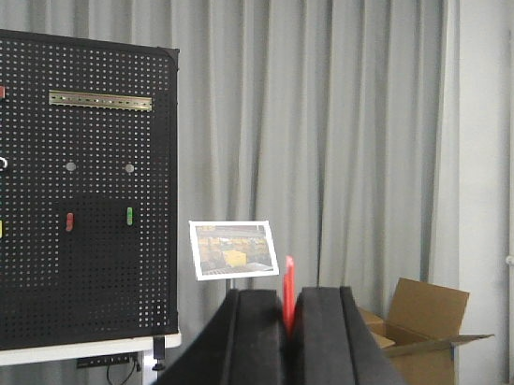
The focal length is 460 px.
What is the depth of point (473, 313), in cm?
242.5
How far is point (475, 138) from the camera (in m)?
2.46
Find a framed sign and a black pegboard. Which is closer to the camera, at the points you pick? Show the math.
Framed sign: at (231, 249), depth ~ 158.2 cm
Black pegboard: at (90, 165), depth ~ 121.9 cm
Depths: 121.9 < 158.2
Answer: black pegboard
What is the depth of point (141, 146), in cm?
126.4
